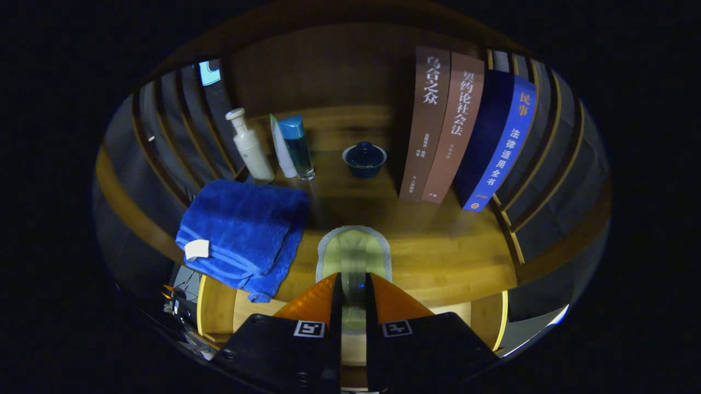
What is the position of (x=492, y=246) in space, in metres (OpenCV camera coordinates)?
(0.211, 0.074, 0.209)

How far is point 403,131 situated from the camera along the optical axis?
0.334 metres

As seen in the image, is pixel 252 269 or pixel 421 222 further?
pixel 421 222

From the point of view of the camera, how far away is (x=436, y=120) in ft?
0.534

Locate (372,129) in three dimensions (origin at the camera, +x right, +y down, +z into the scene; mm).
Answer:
(35, -177, 338)

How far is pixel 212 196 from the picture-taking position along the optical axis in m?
0.206

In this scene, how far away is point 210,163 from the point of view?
242 millimetres

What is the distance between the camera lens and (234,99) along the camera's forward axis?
0.252m

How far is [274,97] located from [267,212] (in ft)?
0.899

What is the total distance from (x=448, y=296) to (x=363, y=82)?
402 millimetres

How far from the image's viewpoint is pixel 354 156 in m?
0.294

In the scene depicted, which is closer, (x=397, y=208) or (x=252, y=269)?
(x=252, y=269)

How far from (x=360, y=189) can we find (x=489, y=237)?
0.238 metres

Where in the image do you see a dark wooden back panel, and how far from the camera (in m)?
[329,77], 0.242 m

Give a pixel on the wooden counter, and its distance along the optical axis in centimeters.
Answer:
[438, 257], 21.2 centimeters

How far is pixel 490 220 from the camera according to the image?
0.793 feet

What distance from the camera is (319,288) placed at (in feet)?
0.354

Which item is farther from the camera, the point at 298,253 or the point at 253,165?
the point at 253,165

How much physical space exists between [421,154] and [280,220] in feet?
0.646
